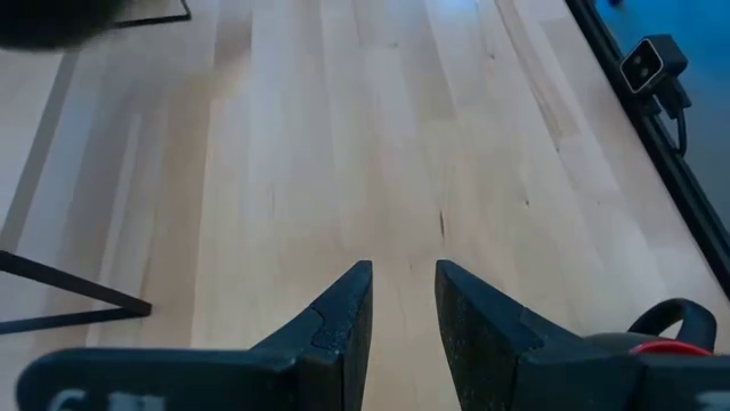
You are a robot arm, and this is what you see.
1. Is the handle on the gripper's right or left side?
Right
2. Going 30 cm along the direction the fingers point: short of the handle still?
No
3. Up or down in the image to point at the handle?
Down
